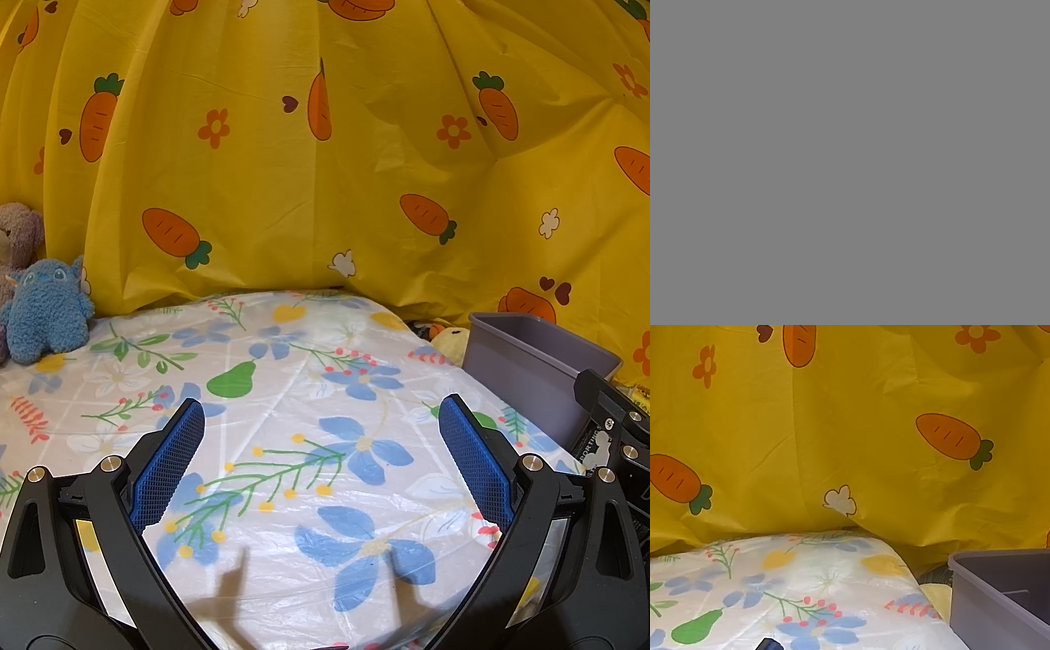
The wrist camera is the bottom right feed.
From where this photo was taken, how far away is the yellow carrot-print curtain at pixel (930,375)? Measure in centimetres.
65.1 centimetres
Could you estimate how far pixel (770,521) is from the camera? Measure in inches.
25.7 inches
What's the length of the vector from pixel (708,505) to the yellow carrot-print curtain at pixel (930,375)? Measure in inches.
20.0 inches
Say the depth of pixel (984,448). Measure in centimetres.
67.4 centimetres
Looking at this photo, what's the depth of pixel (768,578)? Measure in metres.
0.531 metres
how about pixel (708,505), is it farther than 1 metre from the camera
no
